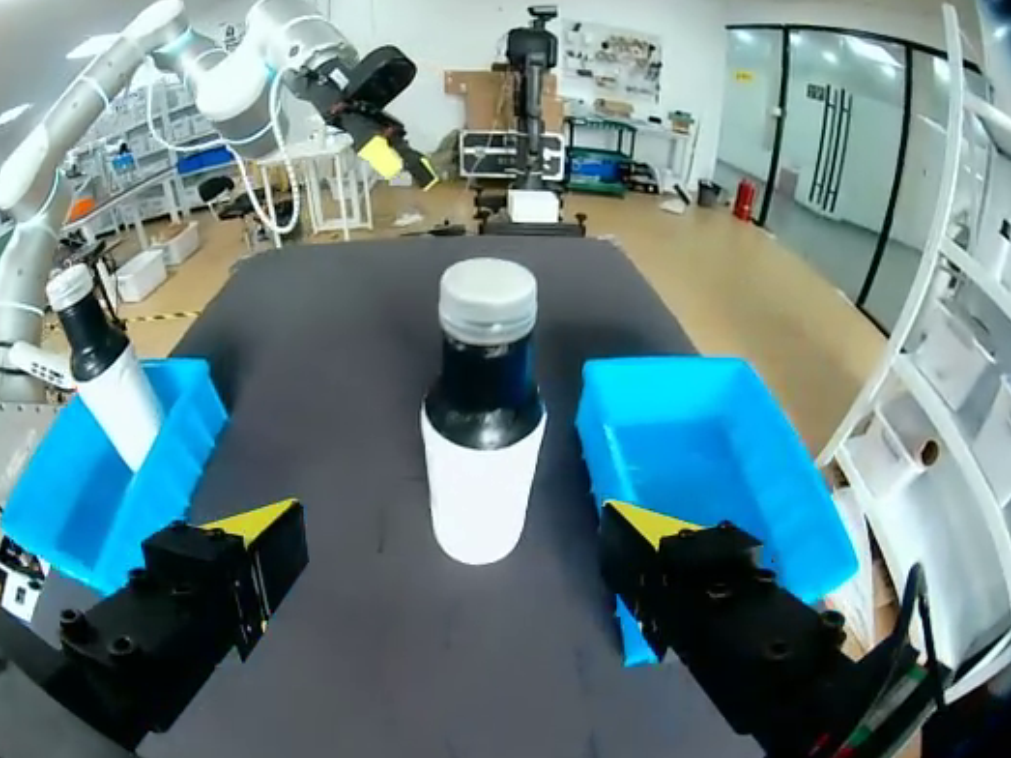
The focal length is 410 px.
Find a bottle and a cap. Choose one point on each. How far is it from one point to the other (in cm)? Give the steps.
Bottle: pixel (482, 414), depth ≈ 18.4 cm
Cap: pixel (486, 304), depth ≈ 15.6 cm
Offset across the image ≈ 4.6 cm
Depth offset = 18.4 − 15.6 = 2.8 cm
Distance = √(offset across the image² + depth offset²) = √(4.6² + 2.8²) = 5.4 cm
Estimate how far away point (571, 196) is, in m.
3.405
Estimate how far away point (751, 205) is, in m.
3.217
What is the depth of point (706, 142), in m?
3.634
